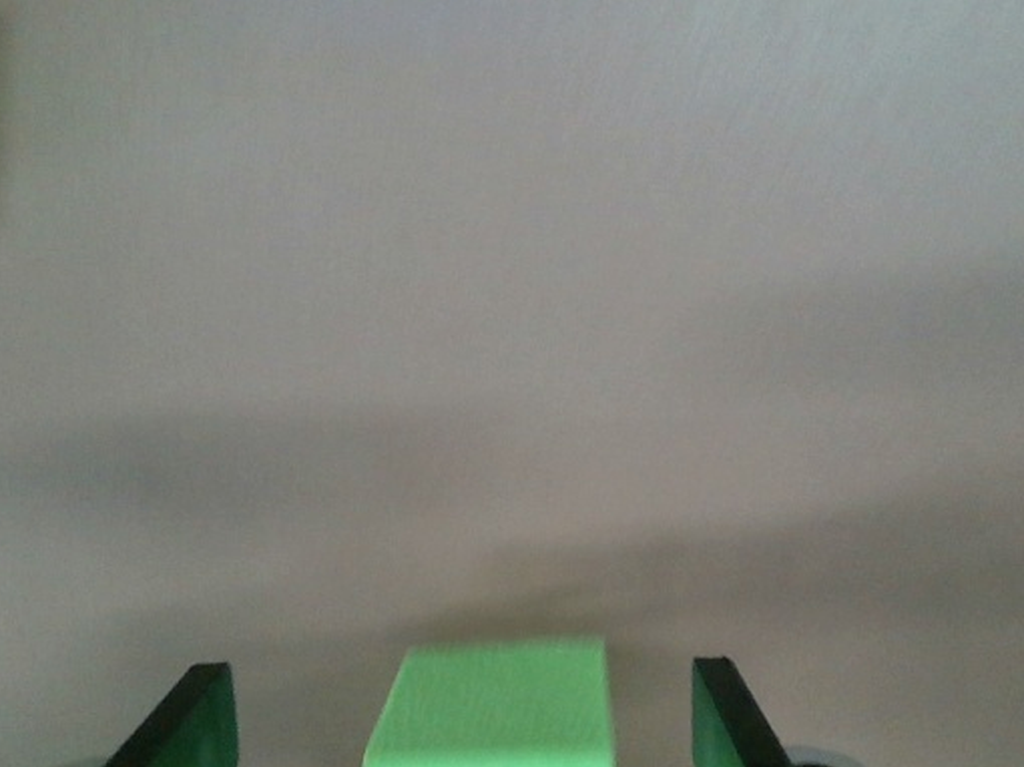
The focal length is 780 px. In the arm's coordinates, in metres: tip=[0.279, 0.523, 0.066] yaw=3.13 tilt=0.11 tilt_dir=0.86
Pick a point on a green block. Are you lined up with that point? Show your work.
Green block: pixel (488, 765)
Where the gripper would land: (497, 539)
Gap right in the image: about 0.004 m
Gap up in the image: about -0.021 m
Image right, in the arm's axes = (cos(yaw), sin(yaw)) = (cos(3.13), sin(3.13)) = (-1.000, 0.012)
Image up, in the arm's axes = (-sin(yaw), cos(yaw)) = (-0.012, -1.000)
Move = gap right * image right + gap up * image up = 0.004 * (-1.000, 0.012) + (-0.021) * (-0.012, -1.000) = (-0.004, 0.021) m
Target = tip + move = (0.279, 0.523) + (-0.004, 0.021) = (0.275, 0.544) m
Distance to move = sqrt((-0.004)^2 + 0.021^2) = 0.021 m
Lined up (within 0.02 m)? 0.021 >= 0.02, so no
